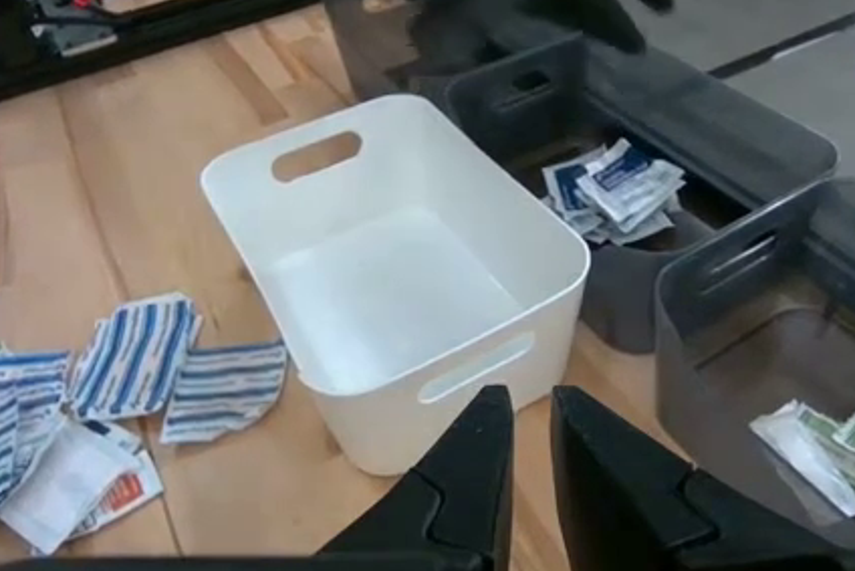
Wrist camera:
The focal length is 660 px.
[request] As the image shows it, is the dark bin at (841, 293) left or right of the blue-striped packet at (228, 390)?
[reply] Right
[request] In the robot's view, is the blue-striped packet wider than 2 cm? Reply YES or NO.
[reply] YES
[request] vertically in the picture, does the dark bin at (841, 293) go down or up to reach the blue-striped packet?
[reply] Down
